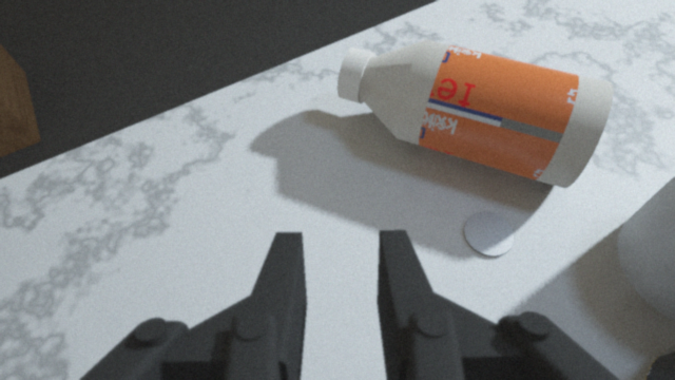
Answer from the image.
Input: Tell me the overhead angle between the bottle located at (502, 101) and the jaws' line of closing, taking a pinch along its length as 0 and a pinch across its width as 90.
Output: About 24°.
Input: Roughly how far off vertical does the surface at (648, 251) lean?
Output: About 1°.
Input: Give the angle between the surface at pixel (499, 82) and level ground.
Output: About 17°.
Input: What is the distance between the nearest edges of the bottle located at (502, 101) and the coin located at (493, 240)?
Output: About 0.9 inches.
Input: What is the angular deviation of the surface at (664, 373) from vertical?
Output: About 0°.
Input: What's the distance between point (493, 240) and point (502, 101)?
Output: About 2.7 inches.
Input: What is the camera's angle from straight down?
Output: About 33°.
